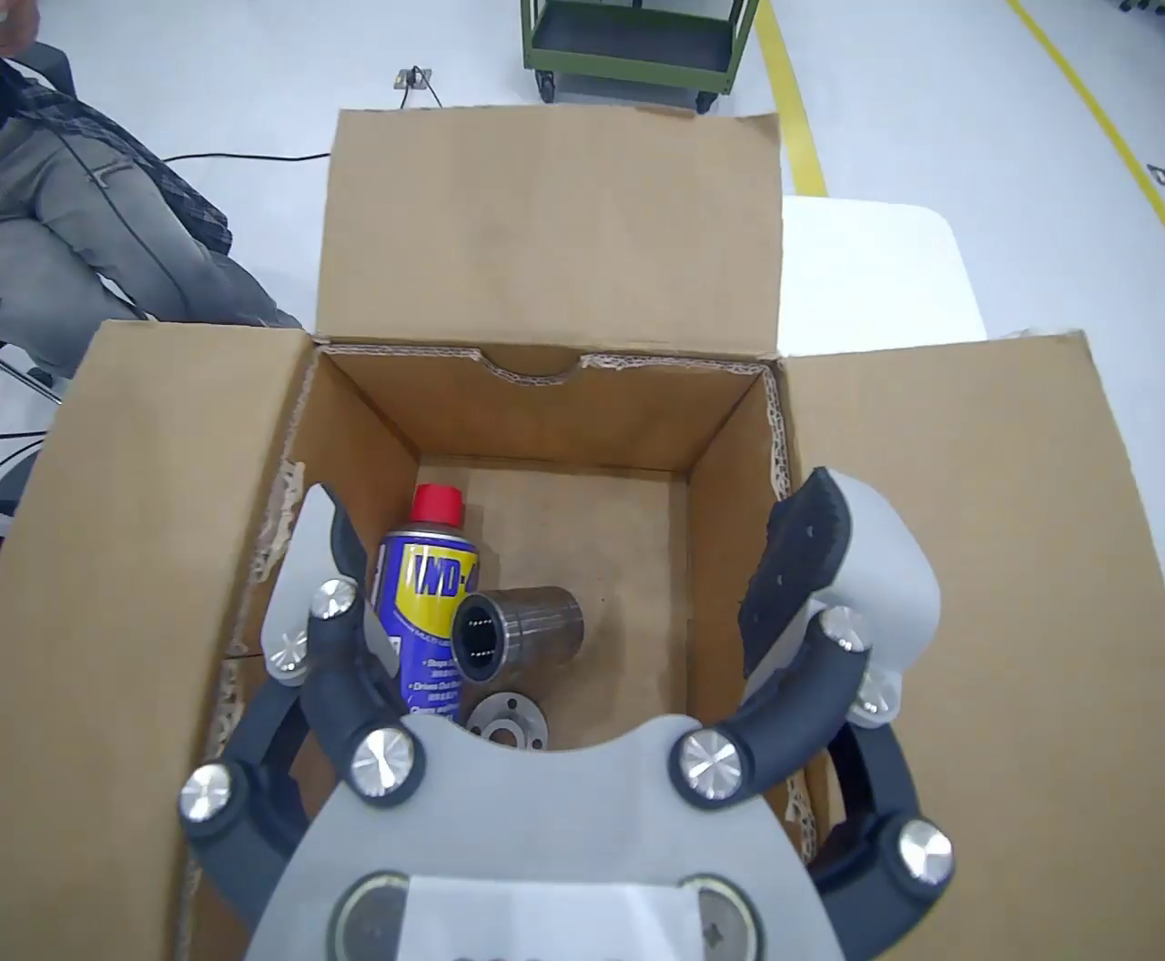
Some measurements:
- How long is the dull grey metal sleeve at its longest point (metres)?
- 0.084 meters
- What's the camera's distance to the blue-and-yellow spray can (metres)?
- 0.254 meters
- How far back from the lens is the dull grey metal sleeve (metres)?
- 0.239 meters
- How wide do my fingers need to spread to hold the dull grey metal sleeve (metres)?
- 0.046 meters
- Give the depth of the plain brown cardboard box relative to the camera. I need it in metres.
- 0.207 meters
